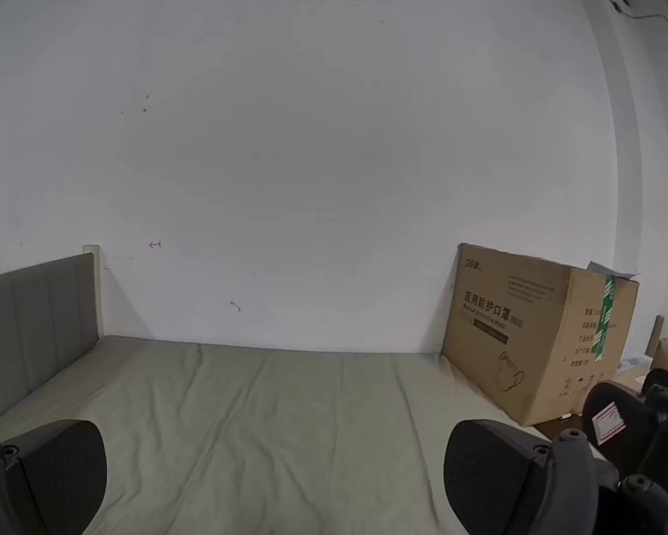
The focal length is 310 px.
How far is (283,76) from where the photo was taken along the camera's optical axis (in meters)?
1.05

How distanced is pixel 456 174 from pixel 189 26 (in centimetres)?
128.9

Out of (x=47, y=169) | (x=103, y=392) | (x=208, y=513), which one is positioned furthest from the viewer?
(x=47, y=169)

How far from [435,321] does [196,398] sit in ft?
3.40

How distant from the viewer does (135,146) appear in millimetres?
966

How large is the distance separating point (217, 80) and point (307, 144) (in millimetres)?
443

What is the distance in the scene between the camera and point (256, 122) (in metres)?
1.06

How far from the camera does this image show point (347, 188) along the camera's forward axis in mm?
1175

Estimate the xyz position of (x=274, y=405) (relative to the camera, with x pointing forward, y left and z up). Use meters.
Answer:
(0.795, 0.155, -0.388)

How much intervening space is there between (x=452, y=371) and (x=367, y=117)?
1062 millimetres

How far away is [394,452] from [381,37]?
1.50m

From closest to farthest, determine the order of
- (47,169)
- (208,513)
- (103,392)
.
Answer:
(208,513)
(103,392)
(47,169)

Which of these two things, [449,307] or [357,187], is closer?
[357,187]

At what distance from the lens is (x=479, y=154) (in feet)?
4.17

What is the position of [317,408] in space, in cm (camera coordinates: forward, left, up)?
(81.1, 3.5, -39.5)

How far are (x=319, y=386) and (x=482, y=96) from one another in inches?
56.58

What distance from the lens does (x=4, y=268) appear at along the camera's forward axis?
2.836 ft

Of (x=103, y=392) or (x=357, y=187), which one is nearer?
(x=103, y=392)

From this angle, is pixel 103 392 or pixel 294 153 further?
pixel 294 153

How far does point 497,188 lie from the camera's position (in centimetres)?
131.6

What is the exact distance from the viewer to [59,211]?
918mm

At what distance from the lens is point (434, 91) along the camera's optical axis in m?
1.19

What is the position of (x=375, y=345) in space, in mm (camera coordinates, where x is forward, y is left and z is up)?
(1298, -183, -329)
